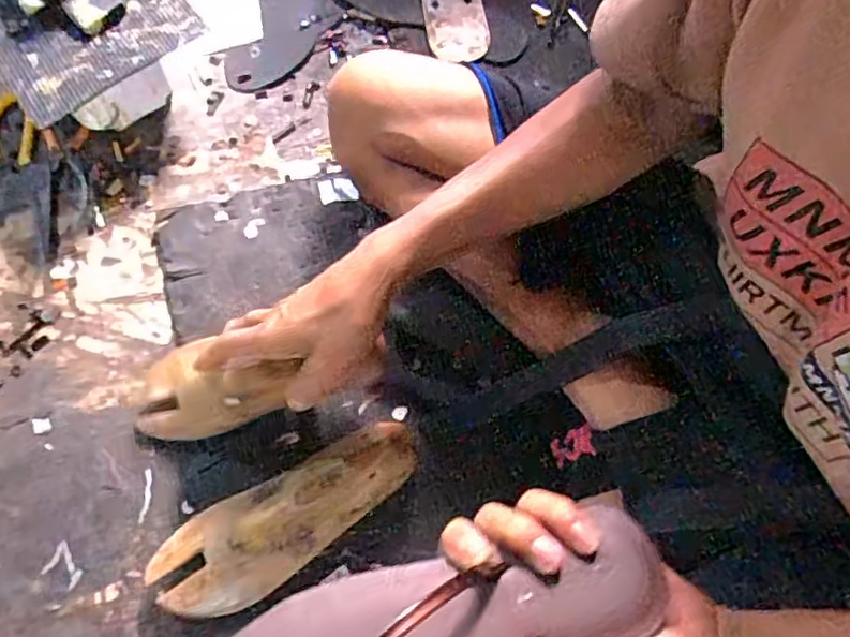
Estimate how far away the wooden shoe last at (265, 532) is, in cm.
51.2
